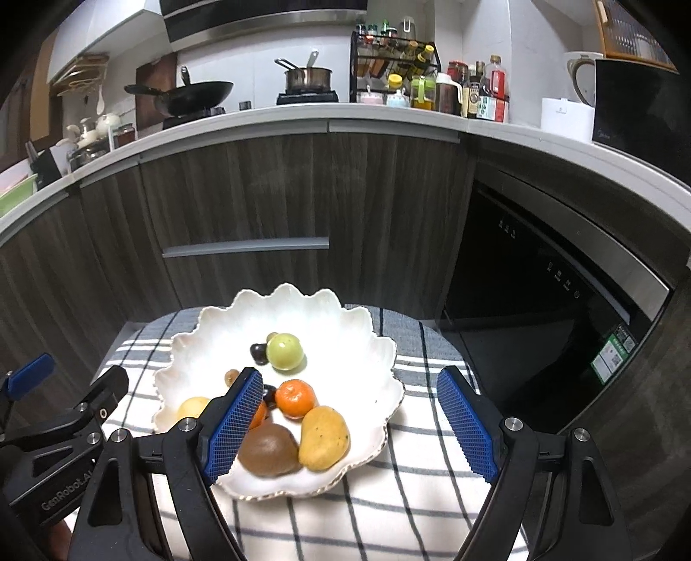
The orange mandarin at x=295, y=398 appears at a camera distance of 10.5 inches.
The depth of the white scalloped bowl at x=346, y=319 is 13.8 inches.
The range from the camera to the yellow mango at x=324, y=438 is 8.8 inches.
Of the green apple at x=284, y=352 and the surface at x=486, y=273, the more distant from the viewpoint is the surface at x=486, y=273.
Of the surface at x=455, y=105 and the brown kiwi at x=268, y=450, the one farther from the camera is the surface at x=455, y=105.
